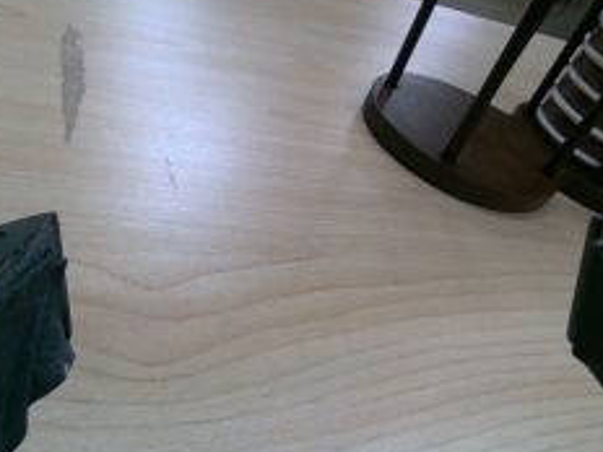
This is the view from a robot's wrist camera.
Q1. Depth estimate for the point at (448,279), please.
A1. 8.5 in or so.

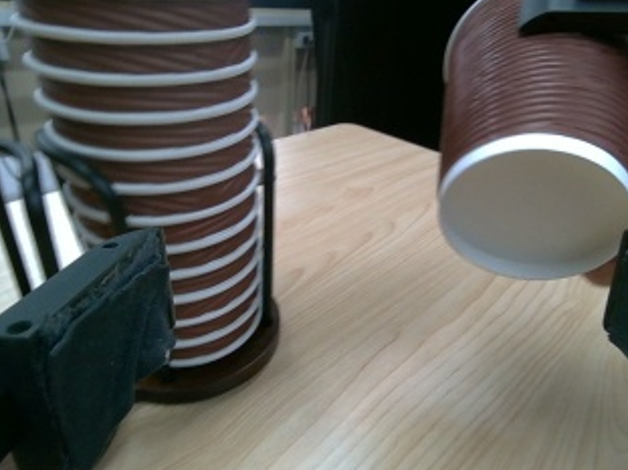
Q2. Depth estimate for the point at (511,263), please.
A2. 6.2 in or so.

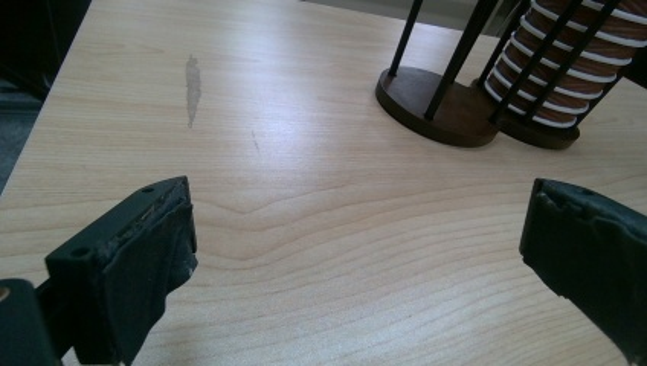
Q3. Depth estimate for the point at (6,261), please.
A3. 4.5 in or so.

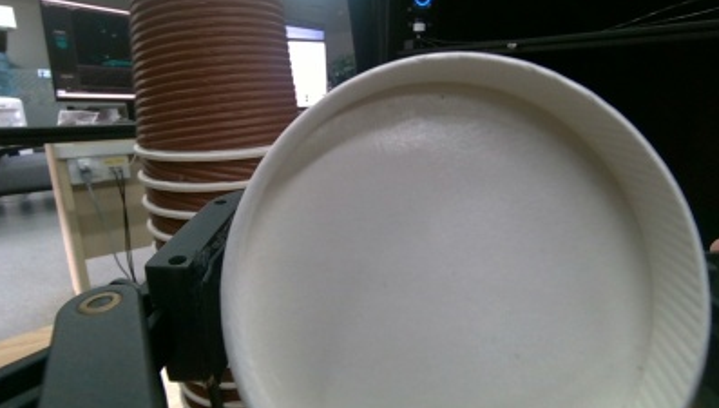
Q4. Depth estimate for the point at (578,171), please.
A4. 3.2 in or so.

